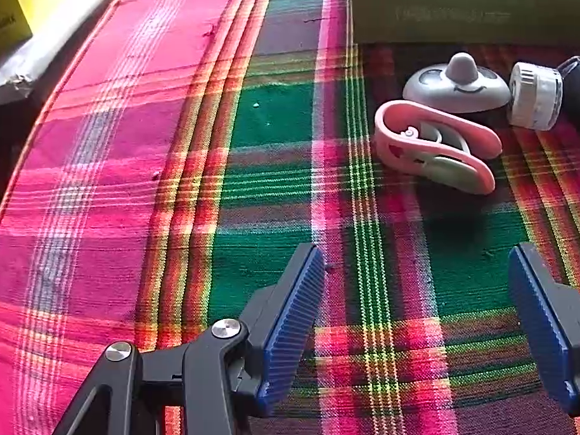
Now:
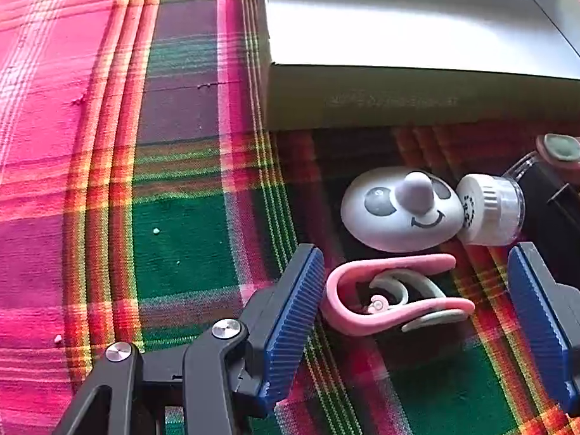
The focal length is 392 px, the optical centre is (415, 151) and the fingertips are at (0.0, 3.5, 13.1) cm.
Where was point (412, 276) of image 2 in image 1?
[448, 129]
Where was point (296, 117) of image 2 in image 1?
[377, 30]
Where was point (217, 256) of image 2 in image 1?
[300, 121]
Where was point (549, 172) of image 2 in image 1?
out of view
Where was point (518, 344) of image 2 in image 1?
[557, 220]
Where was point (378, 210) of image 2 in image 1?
[429, 82]
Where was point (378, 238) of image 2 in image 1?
[426, 99]
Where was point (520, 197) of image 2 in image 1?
[558, 79]
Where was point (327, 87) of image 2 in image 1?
[399, 2]
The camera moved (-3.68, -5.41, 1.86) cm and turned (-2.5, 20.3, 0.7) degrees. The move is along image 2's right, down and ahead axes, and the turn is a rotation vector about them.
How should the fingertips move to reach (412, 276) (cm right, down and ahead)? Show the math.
Match in image 1: (448, 129)
Lens distortion: small
Corrected for the turn = (448, 129) rotated by (2.5, -20.3, -0.7) degrees = (306, 111)
Parallax in y = 111 - 276 = -165 px
Pixels from centre = 111 - 151 = -40 px
Depth = (focal length · move down - pixels from centre · move ahead) / parallax = (392 · (-5.41) - (-40) · 1.86) / (-165) = (-2120.72 - (-74.4)) / (-165) = -2046.32 / (-165) = 12.4 cm
Right of the camera = (x - centre x) · depth / focal length = (412 - 415) · 12.4 / 392 = -0.1 cm
Down from the camera = (y - centre y) · depth / focal length = (276 - 151) · 12.4 / 392 = 4.0 cm
From the fingertips = (right, down, depth) - fingertips = (-0.1, 4.0, 12.4) - (0.0, 3.5, 13.1) = (-0.1, 0.5, -0.7) cm
Between the fingers? yes
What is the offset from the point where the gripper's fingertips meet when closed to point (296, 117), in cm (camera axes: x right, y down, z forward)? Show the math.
Match in image 1: (377, 30)
Lens distortion: small
Corrected for the turn = (377, 30) rotated by (2.5, -20.3, -0.7) degrees = (221, -2)
Parallax in y = -2 - 117 = -119 px
Pixels from centre = -2 - 151 = -153 px
Depth = (focal length · move down - pixels from centre · move ahead) / parallax = (392 · (-5.41) - (-153) · 1.86) / (-119) = (-2120.72 - (-284.58)) / (-119) = -1836.14 / (-119) = 15.4 cm
Right of the camera ≈ -4.9 cm
Down from the camera ≈ -1.4 cm
From the fingertips = (right, down, depth) - fingertips = (-4.9, -1.4, 15.4) - (0.0, 3.5, 13.1) = (-4.9, -4.9, 2.3) cm
Between the fingers? no
